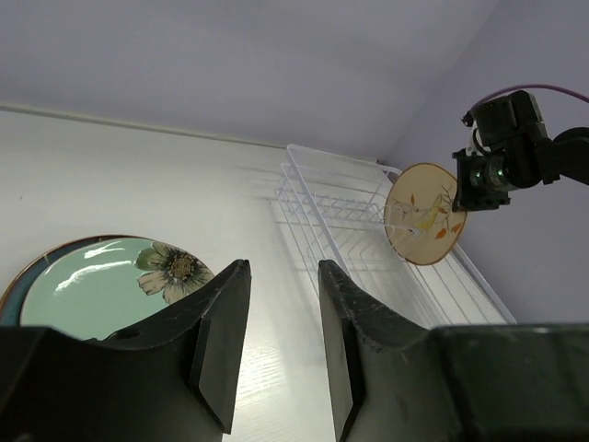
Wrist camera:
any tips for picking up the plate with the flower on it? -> Grip it gently by the rim and keep it level, since it may chip or slip if squeezed hard or dropped.
Which is the more distant of the tan plate seen at (423, 215) and the mint plate seen at (102, 286)? -> the tan plate
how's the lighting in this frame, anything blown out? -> It's fairly dim and soft overall, with bright glare only in small spots.
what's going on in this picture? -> A wrist camera looks past two black gripper fingers at a flowered plate on a white surface, while another black gripper holds a tan plate at a white wire rack.
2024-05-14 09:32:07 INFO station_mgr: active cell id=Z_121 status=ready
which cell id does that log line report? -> Z_121
